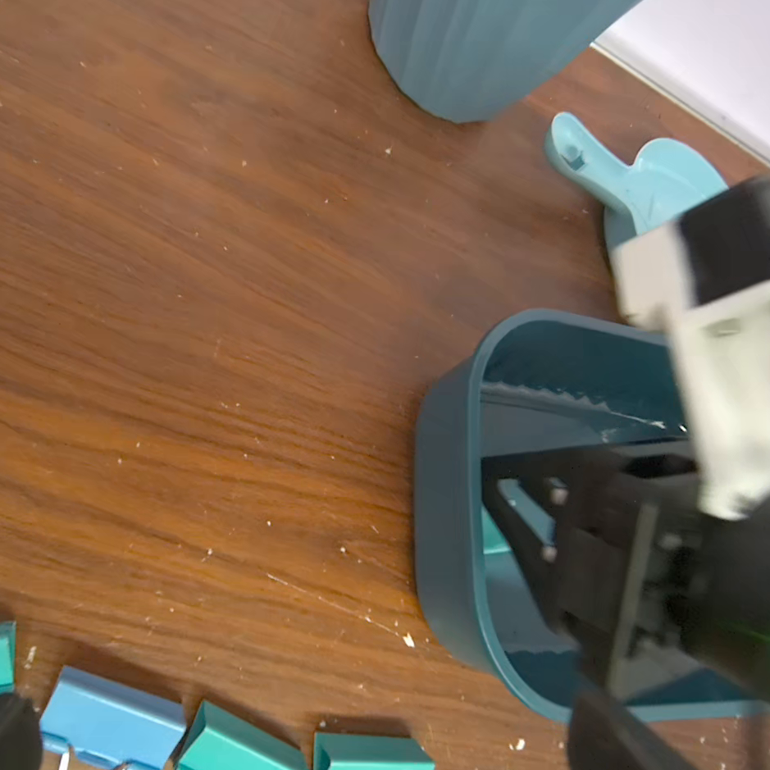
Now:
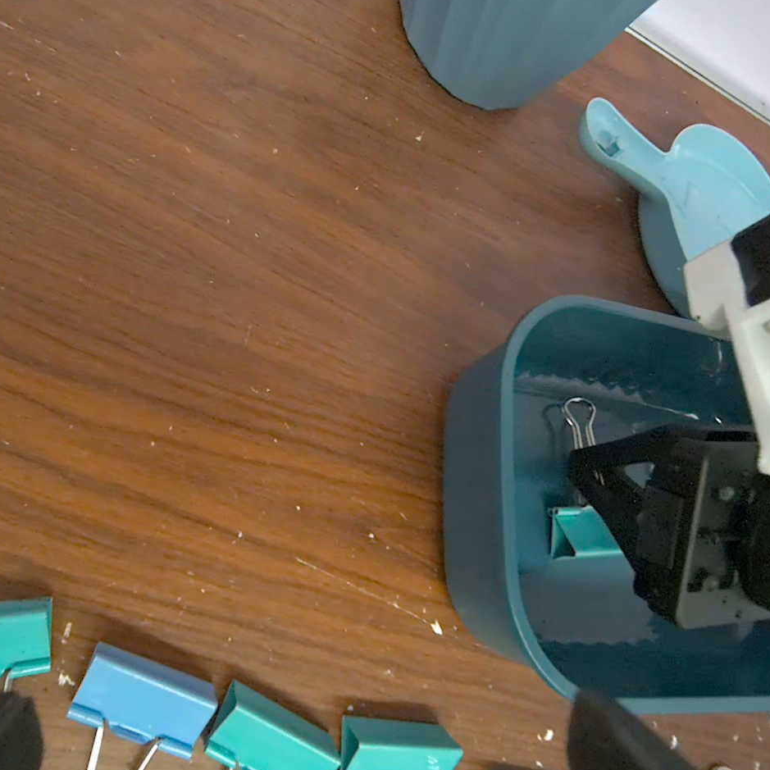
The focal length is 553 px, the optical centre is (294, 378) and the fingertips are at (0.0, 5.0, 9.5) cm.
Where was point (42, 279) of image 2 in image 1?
[4, 294]
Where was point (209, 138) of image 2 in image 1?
[177, 150]
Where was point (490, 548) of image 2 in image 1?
[459, 560]
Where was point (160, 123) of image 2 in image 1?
[127, 135]
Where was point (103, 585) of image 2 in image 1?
[69, 607]
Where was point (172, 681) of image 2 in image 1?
[139, 703]
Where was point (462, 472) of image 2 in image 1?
[431, 484]
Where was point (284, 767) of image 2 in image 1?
out of view
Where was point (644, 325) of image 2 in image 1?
[610, 338]
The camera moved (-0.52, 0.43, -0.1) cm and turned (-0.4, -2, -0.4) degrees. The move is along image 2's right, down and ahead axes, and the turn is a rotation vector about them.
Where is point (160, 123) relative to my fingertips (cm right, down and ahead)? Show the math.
Match in image 1: (127, 135)
Lens distortion: small
Without the rotation = (127, 135) rotated by (0.4, 2, 0.4) degrees = (149, 132)
Shift in x = 149 − 160 = -11 px
Pixels from centre = 149 − 294 = -145 px
Depth = (focal length × move right − pixels from centre × move ahead) / shift = (553 × (-0.52) − (-145) × (-0.1)) / (-11) = (-287.56 − 14.5) / (-11) = -302.06 / (-11) = 27.5 cm
Right of the camera ≈ -6.7 cm
Down from the camera ≈ -11.9 cm
Offset = (right, down, depth) − fingertips = (-6.7, -11.9, 27.5) − (0.0, 5.0, 9.5) = (-6.7, -16.9, 18.0) cm
If I closed now, would that point be between the fingertips? no
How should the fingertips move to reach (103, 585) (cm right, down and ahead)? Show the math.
Match in image 1: (69, 607)
Lens distortion: small
Without the rotation = (69, 607) rotated by (0.4, 2, 0.4) degrees = (90, 598)
Shift in x = 90 − 103 = -13 px
Pixels from centre = 90 − 294 = -204 px
Depth = (focal length × move right − pixels from centre × move ahead) / shift = (553 × (-0.52) − (-204) × (-0.1)) / (-13) = (-287.56 − 20.4) / (-13) = -307.96 / (-13) = 23.7 cm
Right of the camera ≈ -8.2 cm
Down from the camera ≈ 8.3 cm
Offset = (right, down, depth) − fingertips = (-8.2, 8.3, 23.7) − (0.0, 5.0, 9.5) = (-8.2, 3.3, 14.2) cm
If I closed now, would that point be between the fingertips? no
